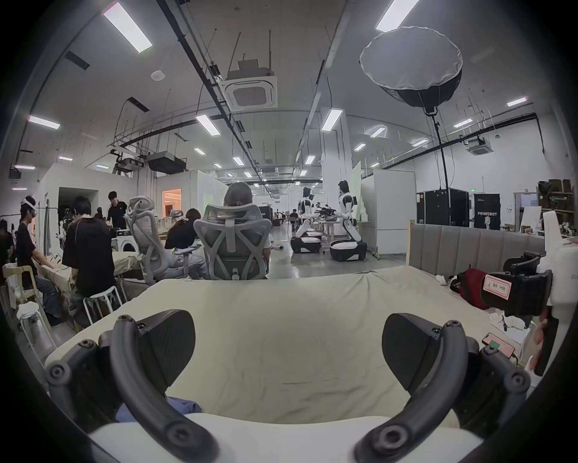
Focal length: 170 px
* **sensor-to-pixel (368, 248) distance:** 355 cm
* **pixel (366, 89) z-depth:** 379 cm
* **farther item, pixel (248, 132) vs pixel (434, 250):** pixel (248, 132)
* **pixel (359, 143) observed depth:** 639 cm
